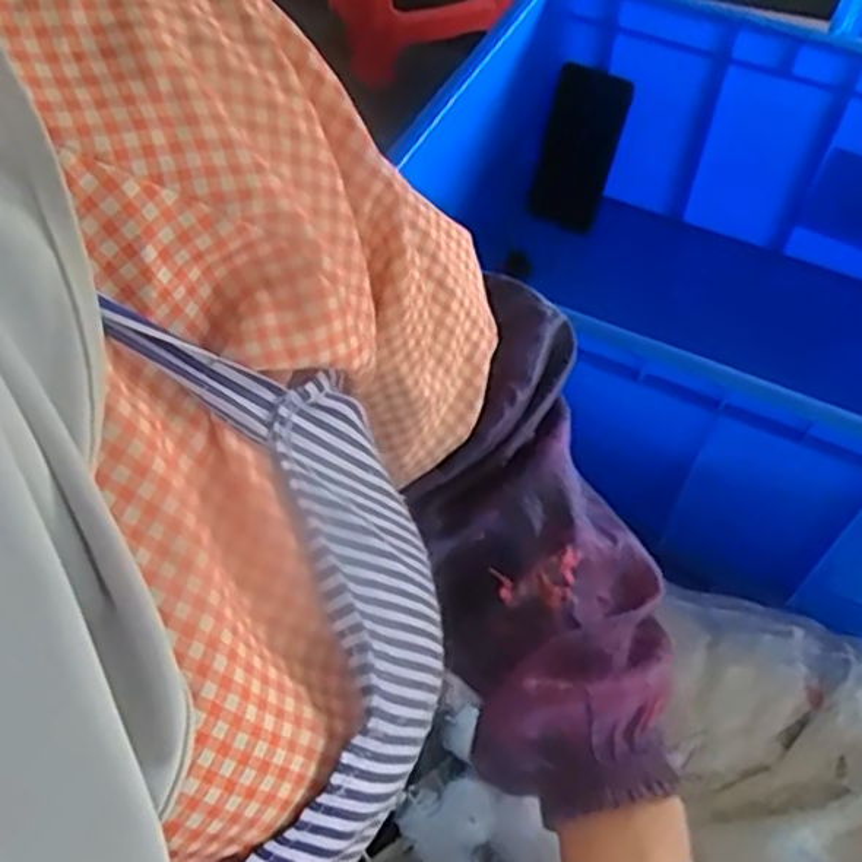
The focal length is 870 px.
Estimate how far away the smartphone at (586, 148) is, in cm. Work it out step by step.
Opposite edges: (600, 69), (553, 223)
True span across the line of sight ≈ 17.7 cm
Span in pixels = √((600 - 553)² + (223 - 69)²) = 161 px
Distance = focal length · true span / span in pixels = 870 · 17.7 / 161 = 95.6 cm
